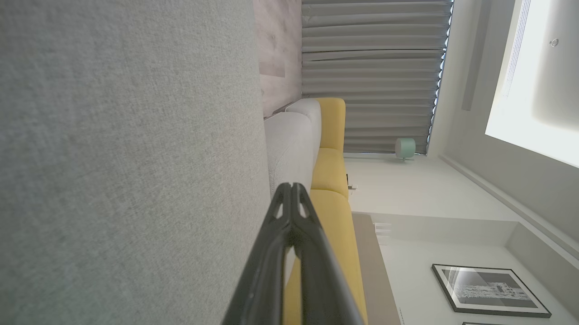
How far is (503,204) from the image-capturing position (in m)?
1.700

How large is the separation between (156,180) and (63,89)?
11.2 cm

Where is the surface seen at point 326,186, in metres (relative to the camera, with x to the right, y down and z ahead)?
(0.263, 0.099, 1.582)

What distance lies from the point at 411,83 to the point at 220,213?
2.802 meters

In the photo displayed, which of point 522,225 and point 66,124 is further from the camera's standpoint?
point 522,225

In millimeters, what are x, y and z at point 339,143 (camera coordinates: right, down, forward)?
(462, -276, 2065)

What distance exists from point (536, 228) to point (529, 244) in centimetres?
12.4

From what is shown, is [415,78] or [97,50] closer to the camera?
[97,50]

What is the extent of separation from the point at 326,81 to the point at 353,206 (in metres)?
1.597

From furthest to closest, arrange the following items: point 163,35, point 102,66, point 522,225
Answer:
point 522,225 > point 163,35 > point 102,66

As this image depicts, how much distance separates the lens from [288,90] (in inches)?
81.02

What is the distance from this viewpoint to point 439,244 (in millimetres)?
1649

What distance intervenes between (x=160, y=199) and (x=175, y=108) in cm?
10.2

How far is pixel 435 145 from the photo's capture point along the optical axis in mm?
2622

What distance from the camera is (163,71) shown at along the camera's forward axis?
224 millimetres

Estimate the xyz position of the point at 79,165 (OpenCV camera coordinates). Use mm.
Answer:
(-143, -5, 145)

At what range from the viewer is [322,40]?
2483 mm

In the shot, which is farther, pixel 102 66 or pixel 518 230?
pixel 518 230

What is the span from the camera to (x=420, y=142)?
2668 mm

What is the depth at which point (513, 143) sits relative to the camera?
5.746ft

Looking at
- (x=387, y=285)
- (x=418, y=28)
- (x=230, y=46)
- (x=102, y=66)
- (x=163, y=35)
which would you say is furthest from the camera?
(x=418, y=28)

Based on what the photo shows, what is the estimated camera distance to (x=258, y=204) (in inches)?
22.13

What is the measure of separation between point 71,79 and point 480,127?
112.42 inches
